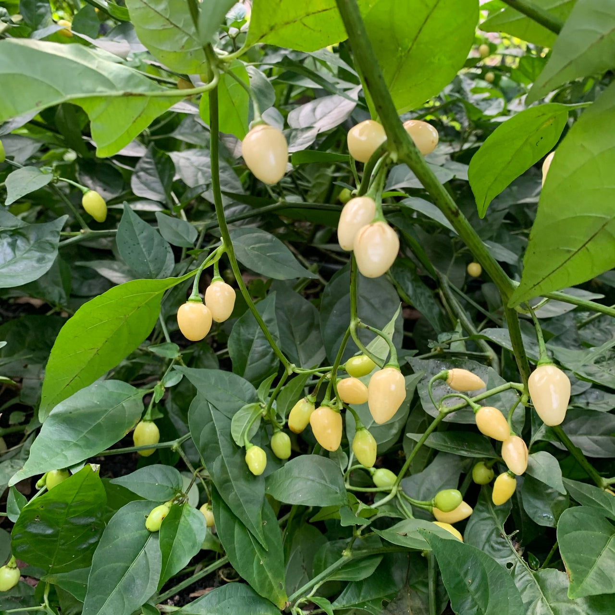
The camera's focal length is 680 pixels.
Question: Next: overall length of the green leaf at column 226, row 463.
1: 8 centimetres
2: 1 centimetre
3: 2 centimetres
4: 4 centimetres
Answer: 1

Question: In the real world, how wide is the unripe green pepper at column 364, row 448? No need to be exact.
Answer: 1 centimetre.

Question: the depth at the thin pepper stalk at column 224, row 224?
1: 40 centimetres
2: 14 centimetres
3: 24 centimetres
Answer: 3

